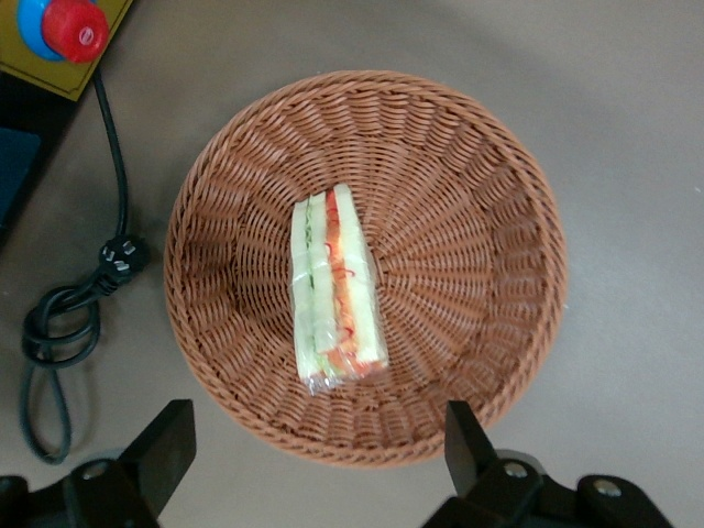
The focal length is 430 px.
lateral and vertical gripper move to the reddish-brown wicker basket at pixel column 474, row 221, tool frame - right 11 cm, up 6 cm
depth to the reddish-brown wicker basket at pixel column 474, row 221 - 34 cm
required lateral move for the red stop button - left
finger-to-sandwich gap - 11 cm
